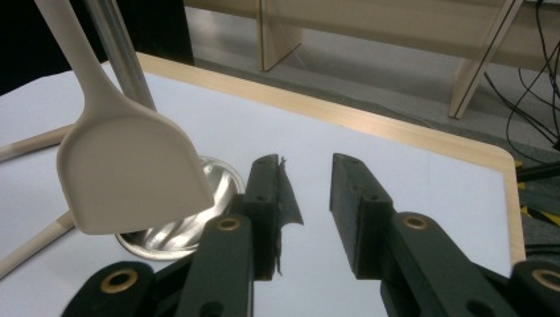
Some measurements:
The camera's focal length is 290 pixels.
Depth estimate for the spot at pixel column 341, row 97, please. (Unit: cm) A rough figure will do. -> Roughly 167 cm.
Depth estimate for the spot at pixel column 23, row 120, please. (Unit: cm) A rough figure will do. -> Roughly 44 cm.
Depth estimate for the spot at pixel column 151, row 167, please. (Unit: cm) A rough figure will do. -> Roughly 19 cm.
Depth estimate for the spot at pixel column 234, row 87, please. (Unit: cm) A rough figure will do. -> Roughly 54 cm.
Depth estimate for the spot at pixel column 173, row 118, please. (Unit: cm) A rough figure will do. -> Roughly 44 cm.
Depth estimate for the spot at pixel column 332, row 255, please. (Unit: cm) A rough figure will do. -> Roughly 28 cm.
